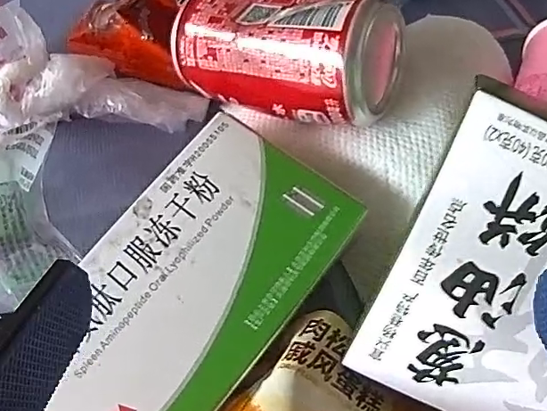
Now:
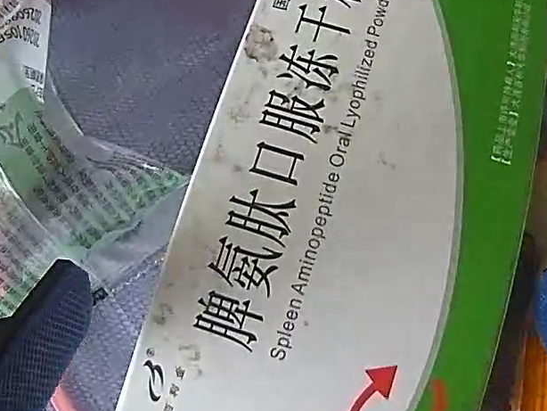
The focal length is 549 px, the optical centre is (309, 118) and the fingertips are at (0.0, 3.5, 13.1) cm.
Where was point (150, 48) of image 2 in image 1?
[103, 186]
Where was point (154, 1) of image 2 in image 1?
[117, 157]
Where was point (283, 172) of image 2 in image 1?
[123, 281]
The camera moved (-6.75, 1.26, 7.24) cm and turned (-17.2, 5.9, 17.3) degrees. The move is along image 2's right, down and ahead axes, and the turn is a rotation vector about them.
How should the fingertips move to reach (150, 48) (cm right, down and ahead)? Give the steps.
Same point in image 1: (103, 186)
Lens distortion: too large to triangulate
Depth ≈ 16.4 cm
Right of the camera ≈ -4.9 cm
Down from the camera ≈ -2.1 cm
From the fingertips = (right, down, depth) - fingertips = (-4.9, -2.1, 16.4) - (0.0, 3.5, 13.1) = (-4.9, -5.6, 3.3) cm
Would closing now pinch that exact spot? no
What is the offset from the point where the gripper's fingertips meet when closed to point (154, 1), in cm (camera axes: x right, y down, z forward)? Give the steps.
Same point in image 1: (117, 157)
Lens distortion: small
Corrected for the turn = (117, 157) rotated by (17.2, -5.9, -17.3) degrees = (46, 59)
Shift in x = 46 - 154 = -108 px
Pixels from centre = 46 - 309 = -263 px
Depth = (focal length × move right - pixels from centre × move ahead) / shift = (549 × (-6.75) - (-263) × 7.24) / (-108) = (-3705.75 - (-1904.12)) / (-108) = -1801.63 / (-108) = 16.7 cm
Right of the camera ≈ -5.0 cm
Down from the camera ≈ -3.7 cm
From the fingertips = (right, down, depth) - fingertips = (-5.0, -3.7, 16.7) - (0.0, 3.5, 13.1) = (-5.0, -7.2, 3.6) cm
Would closing now pinch that exact spot? no
